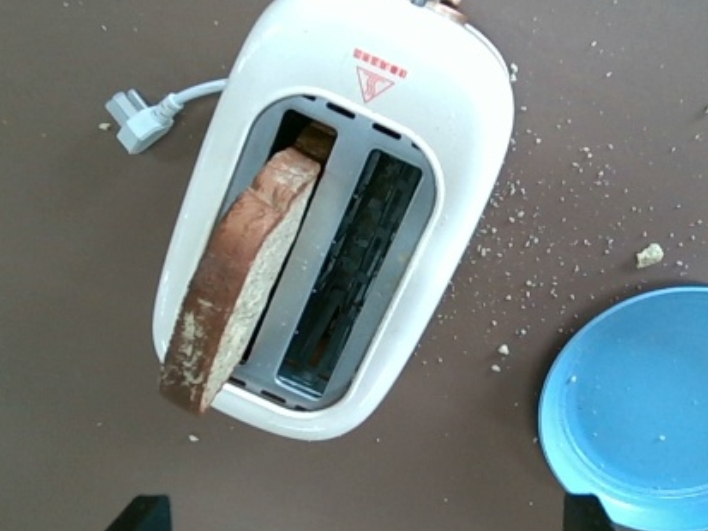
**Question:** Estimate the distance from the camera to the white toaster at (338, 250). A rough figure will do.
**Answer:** The camera sees the white toaster at (338, 250) at a depth of 32 centimetres.

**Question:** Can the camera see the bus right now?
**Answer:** No.

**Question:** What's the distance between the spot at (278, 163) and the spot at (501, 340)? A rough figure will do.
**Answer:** From the spot at (278, 163) to the spot at (501, 340) it is 26 centimetres.

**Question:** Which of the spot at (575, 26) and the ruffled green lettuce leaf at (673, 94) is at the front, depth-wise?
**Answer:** There isn't a ruffled green lettuce leaf in this view.

